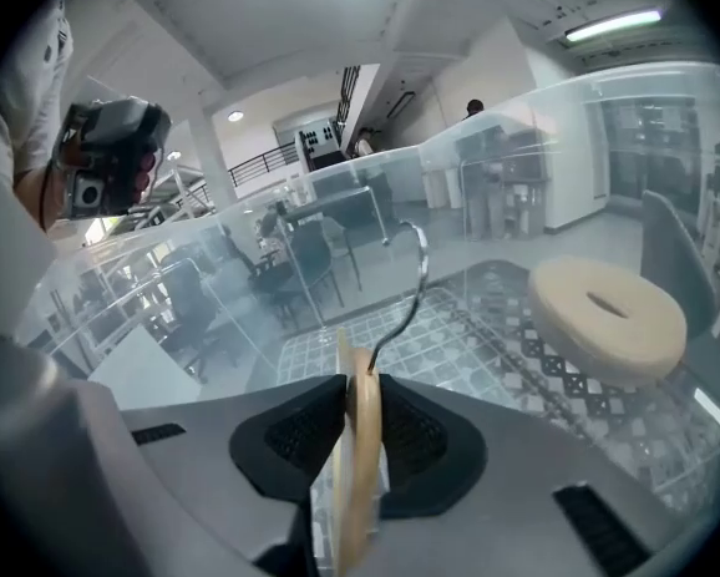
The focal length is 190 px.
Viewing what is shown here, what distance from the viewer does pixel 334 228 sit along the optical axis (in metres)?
0.33

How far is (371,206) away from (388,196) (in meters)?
0.03

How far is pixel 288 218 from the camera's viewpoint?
1.012 feet

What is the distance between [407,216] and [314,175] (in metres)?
0.18

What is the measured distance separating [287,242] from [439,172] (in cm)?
29.0

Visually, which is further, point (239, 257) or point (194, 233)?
point (239, 257)

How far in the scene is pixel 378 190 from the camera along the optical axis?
30.1 cm

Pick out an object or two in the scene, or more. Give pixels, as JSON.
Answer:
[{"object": "hanger", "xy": [358, 467]}, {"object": "round beige foam ring", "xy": [606, 315]}]

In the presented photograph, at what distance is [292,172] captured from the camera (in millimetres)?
6389

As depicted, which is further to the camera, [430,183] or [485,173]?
[430,183]

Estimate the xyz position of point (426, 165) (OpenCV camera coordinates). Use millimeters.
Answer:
(114, -214, 277)

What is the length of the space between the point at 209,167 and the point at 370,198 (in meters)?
2.54

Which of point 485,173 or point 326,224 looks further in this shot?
point 326,224

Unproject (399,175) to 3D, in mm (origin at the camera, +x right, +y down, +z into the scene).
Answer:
(67, -198, 291)

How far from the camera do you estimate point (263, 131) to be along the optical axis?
560.7 cm

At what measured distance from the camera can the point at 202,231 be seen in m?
0.27

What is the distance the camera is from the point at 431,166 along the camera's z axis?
0.27 meters

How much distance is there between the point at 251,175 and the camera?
610.3 cm
